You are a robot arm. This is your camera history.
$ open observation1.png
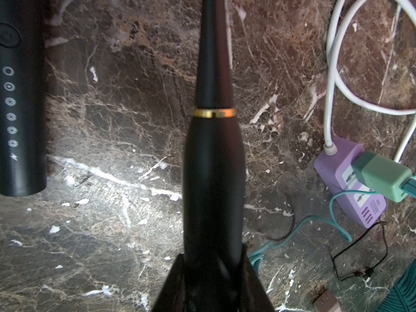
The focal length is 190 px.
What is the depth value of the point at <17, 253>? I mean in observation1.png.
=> approx. 160 millimetres
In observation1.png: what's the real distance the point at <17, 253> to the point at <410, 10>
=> approx. 457 millimetres
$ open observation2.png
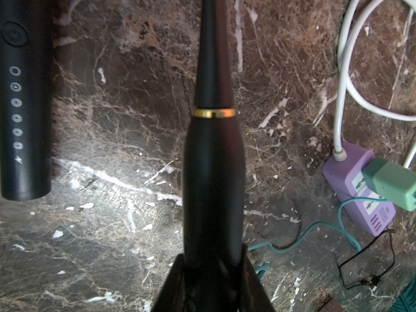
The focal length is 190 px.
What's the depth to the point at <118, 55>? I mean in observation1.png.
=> approx. 141 millimetres
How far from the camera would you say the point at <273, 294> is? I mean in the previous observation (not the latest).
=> approx. 319 millimetres
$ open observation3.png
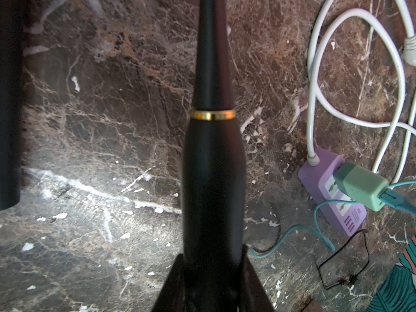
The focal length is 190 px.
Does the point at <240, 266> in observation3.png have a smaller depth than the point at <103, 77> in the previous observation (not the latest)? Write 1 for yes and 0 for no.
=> 1
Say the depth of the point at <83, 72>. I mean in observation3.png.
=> approx. 136 millimetres
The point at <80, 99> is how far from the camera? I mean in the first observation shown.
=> approx. 141 millimetres
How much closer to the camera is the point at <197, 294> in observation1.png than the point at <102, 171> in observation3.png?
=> 91 millimetres
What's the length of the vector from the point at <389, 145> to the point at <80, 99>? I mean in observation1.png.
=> approx. 419 millimetres
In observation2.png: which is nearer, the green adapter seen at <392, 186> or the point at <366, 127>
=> the green adapter seen at <392, 186>
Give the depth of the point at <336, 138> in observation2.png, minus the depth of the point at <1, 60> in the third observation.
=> 117 millimetres
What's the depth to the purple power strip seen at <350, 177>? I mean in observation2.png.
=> approx. 224 millimetres
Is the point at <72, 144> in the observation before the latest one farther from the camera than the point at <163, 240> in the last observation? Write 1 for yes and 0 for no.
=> 0
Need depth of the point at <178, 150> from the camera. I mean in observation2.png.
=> approx. 172 millimetres
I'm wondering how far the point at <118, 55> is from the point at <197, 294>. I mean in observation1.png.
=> approx. 147 millimetres
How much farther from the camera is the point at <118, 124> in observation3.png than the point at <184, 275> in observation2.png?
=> 78 millimetres
